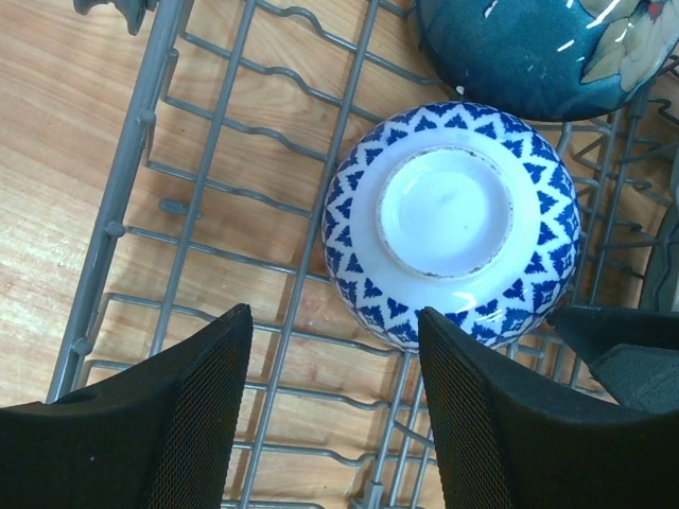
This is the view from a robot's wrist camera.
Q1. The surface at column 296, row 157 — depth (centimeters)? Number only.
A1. 22.5

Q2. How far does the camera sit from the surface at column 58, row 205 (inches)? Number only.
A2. 7.3

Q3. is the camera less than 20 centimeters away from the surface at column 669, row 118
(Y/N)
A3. N

